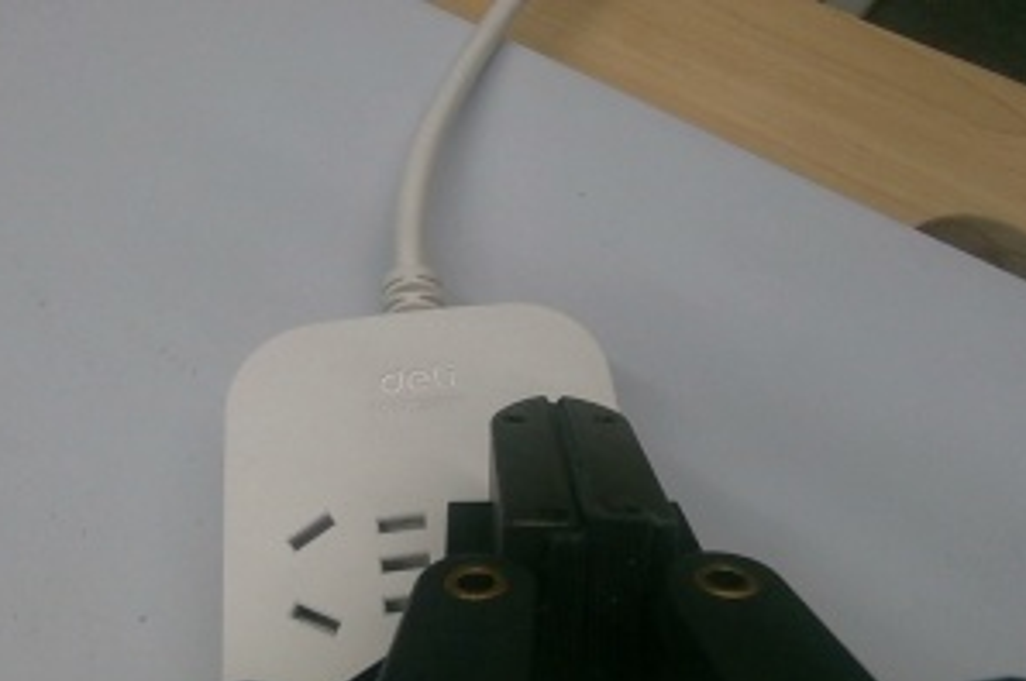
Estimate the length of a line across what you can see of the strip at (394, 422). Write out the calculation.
True span ≈ 7.0 cm
Endpoints: (224, 607), (504, 303)
Apparent span = √((504 - 224)² + (607 - 303)²) = 413 px
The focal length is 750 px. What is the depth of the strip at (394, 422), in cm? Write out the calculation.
Distance = focal length × true span / apparent span = 750 × 7.0 / 413 = 12.7 cm
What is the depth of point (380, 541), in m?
0.118
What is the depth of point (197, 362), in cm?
16.8
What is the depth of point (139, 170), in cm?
19.2
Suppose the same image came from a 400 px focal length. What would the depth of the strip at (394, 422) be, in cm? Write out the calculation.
Distance = focal length × true span / apparent span = 400 × 7.0 / 413 = 6.8 cm
